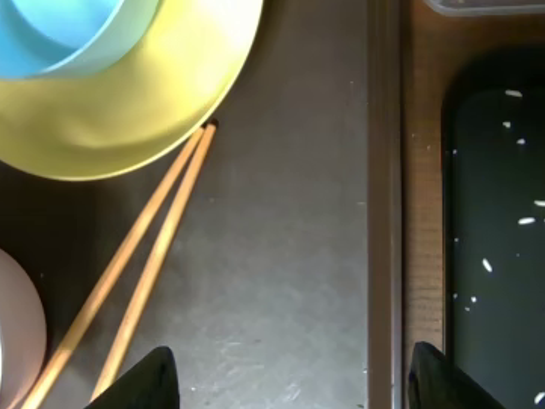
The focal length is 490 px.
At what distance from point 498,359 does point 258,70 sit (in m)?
0.17

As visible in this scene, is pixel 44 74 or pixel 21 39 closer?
pixel 44 74

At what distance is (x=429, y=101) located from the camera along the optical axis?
0.22m

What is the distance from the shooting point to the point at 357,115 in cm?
22.8

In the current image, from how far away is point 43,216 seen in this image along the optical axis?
26.6 cm

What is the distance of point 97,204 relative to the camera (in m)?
0.26

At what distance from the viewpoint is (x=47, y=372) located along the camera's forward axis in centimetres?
26.7

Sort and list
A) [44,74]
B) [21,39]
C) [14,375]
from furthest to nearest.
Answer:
1. [21,39]
2. [14,375]
3. [44,74]

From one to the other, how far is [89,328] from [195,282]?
6.5 centimetres

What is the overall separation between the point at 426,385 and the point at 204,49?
0.20 metres

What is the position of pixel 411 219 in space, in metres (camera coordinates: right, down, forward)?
(0.064, 0.007, 0.223)

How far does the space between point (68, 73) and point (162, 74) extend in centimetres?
4.4

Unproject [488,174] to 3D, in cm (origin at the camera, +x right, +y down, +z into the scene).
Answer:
(9.6, -1.3, 21.6)

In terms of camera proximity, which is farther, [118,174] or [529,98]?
[118,174]

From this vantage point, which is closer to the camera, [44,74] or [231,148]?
[44,74]

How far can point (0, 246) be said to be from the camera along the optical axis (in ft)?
0.89

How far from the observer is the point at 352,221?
22.9 cm

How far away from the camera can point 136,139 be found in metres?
0.25

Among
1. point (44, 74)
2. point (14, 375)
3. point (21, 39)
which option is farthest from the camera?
point (21, 39)

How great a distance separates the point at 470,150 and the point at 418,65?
0.04 m

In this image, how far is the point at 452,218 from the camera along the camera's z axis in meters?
0.22

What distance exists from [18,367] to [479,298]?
8.59 inches

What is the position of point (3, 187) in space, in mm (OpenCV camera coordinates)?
(-147, -9, 271)
